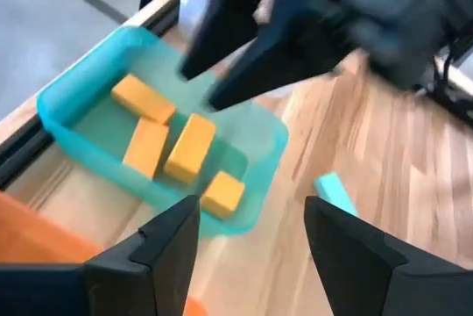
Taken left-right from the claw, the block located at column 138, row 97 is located 4.1 inches left.
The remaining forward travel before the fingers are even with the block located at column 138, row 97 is 7.7 inches.
